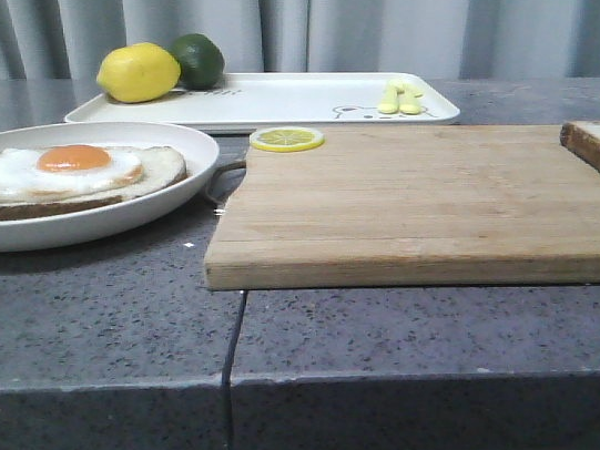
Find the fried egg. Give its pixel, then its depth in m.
(64, 167), 0.333 m
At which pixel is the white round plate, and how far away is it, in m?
(89, 224), 0.276 m
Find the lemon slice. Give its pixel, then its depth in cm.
(308, 139), 41.4 cm
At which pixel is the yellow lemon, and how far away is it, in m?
(134, 72), 0.589 m
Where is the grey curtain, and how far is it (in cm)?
(53, 18), 85.3 cm
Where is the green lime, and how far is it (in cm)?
(203, 62), 65.7 cm
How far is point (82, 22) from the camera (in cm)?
77.1
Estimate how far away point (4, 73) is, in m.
0.775
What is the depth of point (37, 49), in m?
0.773
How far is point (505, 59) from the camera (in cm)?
87.2
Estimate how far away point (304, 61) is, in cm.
78.3
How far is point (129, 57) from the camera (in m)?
0.591
